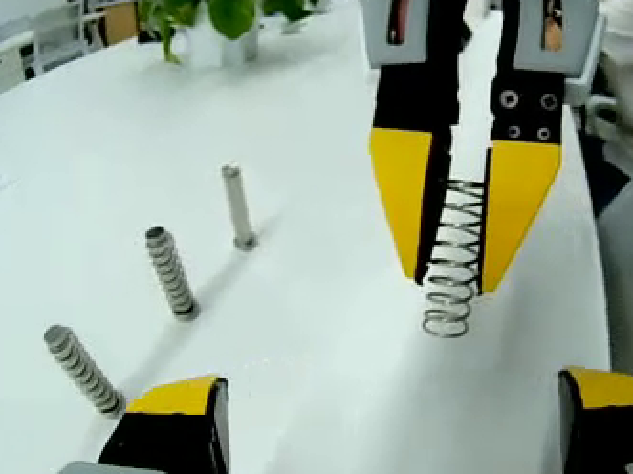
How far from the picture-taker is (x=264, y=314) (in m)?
0.231

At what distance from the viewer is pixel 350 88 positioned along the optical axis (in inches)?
21.12

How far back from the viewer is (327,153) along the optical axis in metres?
0.382

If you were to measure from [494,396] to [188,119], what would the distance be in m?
0.448

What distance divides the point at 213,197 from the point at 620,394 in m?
0.311

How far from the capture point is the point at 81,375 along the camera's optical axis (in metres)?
0.159

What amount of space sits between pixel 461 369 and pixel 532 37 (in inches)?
6.24

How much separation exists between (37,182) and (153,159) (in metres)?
0.149

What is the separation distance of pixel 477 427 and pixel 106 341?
8.12 inches

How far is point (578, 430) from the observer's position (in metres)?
0.070

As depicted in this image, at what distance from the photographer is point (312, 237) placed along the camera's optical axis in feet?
0.927

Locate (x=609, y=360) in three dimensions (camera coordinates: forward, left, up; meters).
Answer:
(0.176, -0.157, -0.075)

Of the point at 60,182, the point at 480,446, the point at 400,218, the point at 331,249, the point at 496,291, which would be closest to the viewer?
the point at 400,218

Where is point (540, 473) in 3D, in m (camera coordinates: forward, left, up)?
(0.138, -0.092, -0.109)

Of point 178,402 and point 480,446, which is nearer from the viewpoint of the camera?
point 178,402

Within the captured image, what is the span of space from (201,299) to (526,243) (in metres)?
0.222

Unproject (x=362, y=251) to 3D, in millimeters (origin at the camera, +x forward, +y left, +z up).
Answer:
(269, -30, -10)

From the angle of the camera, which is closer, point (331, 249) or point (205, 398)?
point (205, 398)

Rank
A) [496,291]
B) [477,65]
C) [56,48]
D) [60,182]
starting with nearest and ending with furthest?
[496,291], [60,182], [477,65], [56,48]

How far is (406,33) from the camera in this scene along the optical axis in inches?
4.70

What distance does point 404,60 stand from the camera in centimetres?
12.1

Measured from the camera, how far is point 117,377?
0.196m

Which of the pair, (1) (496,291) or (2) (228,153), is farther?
(2) (228,153)
